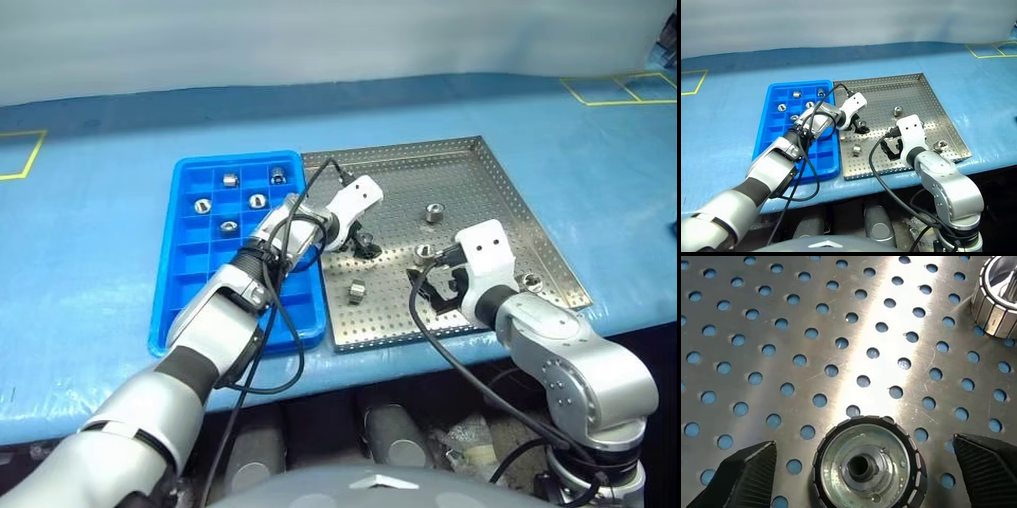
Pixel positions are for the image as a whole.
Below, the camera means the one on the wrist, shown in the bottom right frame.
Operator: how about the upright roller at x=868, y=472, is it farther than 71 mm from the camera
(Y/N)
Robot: Y.
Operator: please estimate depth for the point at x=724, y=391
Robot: Looks like 134 mm.
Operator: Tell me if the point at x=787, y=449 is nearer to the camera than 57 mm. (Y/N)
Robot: N.
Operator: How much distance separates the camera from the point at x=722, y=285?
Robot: I'd say 162 mm.
